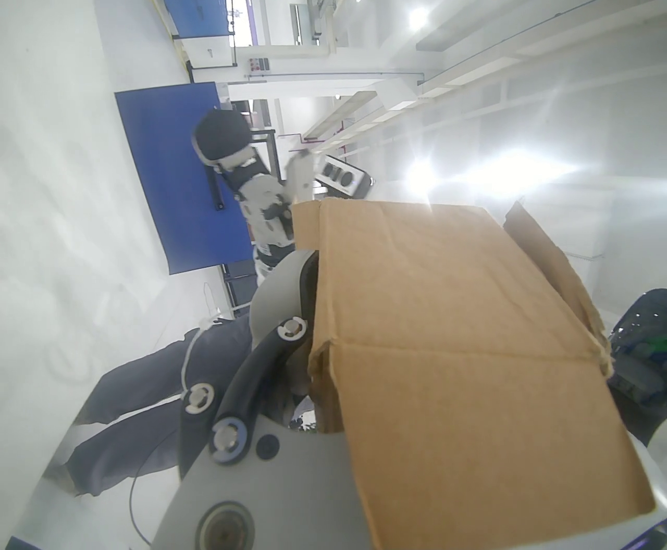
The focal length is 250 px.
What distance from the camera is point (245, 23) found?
464.8 centimetres

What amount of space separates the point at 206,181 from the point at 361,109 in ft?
24.197

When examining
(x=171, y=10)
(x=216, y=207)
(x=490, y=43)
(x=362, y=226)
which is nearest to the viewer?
(x=362, y=226)

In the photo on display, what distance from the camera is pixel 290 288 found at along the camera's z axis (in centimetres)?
9.4

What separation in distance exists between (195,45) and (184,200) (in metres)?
6.192

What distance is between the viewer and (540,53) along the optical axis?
342.1 cm

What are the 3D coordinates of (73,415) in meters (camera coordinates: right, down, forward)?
(-0.225, 0.126, 0.206)

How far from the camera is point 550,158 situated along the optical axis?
12.783 ft

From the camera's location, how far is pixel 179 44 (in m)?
4.428

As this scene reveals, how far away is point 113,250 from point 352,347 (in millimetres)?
408

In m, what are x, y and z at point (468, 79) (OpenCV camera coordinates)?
(2.718, -3.687, 4.457)

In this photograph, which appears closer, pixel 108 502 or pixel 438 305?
pixel 438 305

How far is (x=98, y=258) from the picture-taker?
299 millimetres

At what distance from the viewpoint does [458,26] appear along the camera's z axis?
4.144 m

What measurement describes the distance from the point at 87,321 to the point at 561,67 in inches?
232.04

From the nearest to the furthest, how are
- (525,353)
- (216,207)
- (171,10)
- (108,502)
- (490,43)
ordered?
(525,353)
(216,207)
(108,502)
(171,10)
(490,43)

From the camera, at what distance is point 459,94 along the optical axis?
476.8 centimetres

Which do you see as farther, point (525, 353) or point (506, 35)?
point (506, 35)

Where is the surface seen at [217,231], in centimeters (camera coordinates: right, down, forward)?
(-25.8, -10.5, 59.8)

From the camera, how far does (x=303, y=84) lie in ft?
16.779

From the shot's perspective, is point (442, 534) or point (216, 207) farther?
point (216, 207)

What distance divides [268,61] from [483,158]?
4751mm

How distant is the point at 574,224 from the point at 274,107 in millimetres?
6949
